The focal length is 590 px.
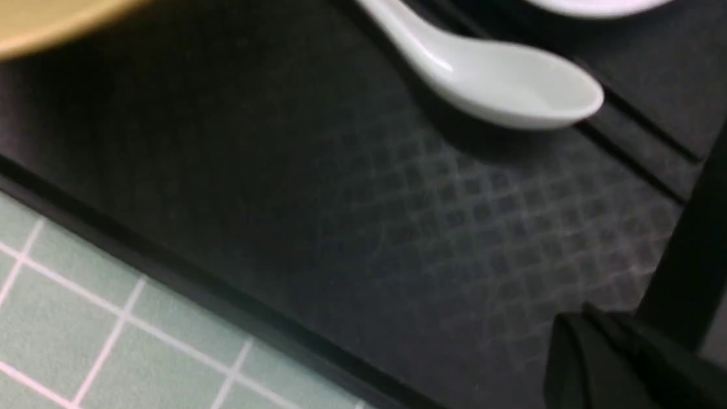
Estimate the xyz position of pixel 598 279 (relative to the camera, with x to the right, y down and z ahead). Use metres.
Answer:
(0.092, 0.029, 0.232)

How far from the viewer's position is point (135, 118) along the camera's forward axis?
254mm

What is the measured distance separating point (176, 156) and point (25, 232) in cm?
6.9

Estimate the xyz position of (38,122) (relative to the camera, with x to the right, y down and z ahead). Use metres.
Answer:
(-0.137, -0.035, 0.256)

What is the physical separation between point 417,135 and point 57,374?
0.563 ft

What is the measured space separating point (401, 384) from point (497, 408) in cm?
3.7

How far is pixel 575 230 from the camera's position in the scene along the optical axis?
0.775ft

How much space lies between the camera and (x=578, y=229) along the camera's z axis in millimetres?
236

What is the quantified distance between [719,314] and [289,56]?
0.629 ft

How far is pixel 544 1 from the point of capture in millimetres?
239

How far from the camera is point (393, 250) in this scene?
0.238 meters

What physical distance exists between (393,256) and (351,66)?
84 millimetres

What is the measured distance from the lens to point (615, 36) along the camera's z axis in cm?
25.2

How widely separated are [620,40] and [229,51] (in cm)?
16.8

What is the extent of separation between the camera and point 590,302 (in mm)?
230

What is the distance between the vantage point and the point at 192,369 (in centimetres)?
23.4

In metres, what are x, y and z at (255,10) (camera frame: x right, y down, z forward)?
(-0.047, -0.085, 0.261)

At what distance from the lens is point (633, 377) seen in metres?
0.090
